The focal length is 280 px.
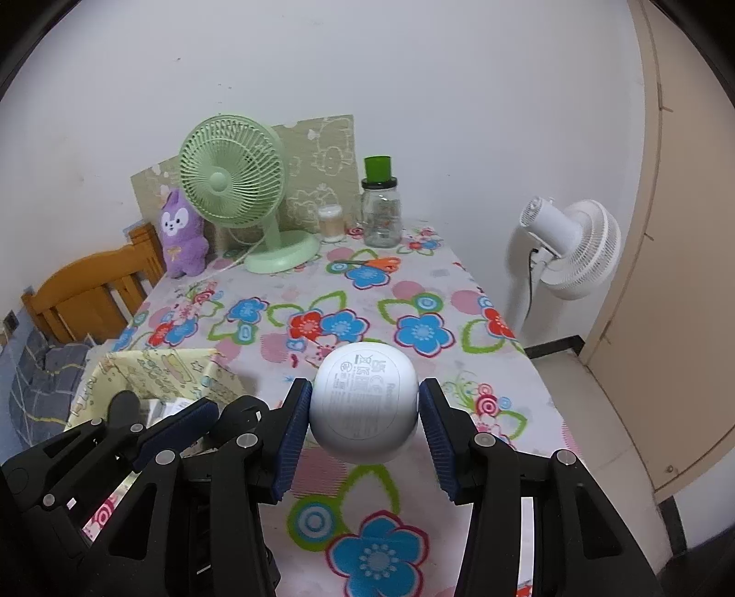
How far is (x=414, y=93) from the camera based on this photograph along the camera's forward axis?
48.9 centimetres

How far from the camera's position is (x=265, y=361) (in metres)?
0.358

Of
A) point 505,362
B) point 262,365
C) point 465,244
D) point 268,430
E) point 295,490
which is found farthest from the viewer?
point 465,244

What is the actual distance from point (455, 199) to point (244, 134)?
1.755 ft

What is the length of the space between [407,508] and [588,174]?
3.303 ft

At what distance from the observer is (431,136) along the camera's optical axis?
1.835 ft

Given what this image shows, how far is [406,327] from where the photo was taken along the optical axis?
38.7 centimetres

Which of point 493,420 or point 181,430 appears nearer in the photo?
point 181,430

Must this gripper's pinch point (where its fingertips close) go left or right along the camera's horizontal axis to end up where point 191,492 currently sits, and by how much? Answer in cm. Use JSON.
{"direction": "left", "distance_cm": 5.4}

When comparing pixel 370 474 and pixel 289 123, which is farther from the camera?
pixel 289 123

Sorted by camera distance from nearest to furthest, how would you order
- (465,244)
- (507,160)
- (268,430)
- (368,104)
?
(268,430)
(368,104)
(507,160)
(465,244)

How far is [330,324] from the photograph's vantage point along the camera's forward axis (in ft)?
1.329

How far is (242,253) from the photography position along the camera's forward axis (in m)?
0.637

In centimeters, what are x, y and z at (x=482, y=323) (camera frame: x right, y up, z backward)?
(16.7, -1.2, -37.9)

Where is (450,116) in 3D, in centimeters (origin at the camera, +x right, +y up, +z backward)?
(20.2, 46.8, -52.8)

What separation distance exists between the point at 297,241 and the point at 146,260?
45.1cm

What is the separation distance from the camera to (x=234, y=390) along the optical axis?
10.15 inches

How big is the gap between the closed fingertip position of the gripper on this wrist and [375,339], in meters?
0.245

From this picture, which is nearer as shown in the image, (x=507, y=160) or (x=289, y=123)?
(x=289, y=123)

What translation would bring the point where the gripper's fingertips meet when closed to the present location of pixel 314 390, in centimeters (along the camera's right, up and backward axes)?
(-2.2, 0.5, 1.5)

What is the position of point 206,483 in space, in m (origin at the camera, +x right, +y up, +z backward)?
(-0.045, -0.048, -0.061)

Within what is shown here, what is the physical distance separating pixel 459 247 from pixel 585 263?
360 millimetres

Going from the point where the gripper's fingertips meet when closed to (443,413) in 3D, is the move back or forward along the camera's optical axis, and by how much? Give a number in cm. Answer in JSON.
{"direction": "back", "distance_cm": 3.8}

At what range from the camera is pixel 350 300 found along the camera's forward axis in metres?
0.445

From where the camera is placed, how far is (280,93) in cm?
45.9

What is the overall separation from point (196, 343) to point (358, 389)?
394mm

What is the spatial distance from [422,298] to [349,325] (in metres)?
0.123
